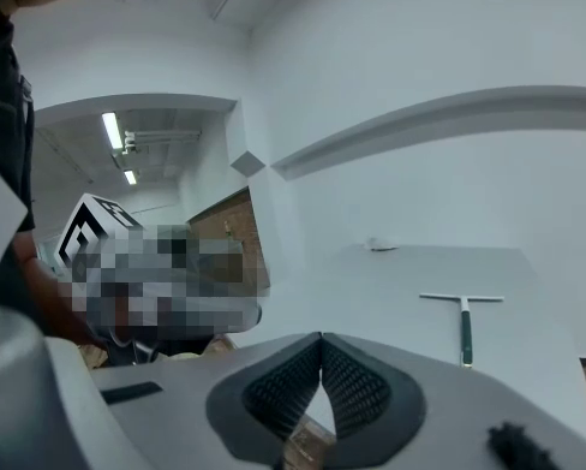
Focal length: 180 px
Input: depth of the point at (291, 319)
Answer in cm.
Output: 52.6 centimeters.
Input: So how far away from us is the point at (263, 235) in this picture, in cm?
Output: 180.5 centimeters.
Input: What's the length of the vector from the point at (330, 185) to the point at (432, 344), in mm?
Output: 1160 millimeters.
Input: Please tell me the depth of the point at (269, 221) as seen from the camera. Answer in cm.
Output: 166.2 centimeters.
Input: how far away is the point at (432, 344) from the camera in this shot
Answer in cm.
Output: 27.2 centimeters.
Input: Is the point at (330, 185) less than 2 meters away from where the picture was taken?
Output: Yes.
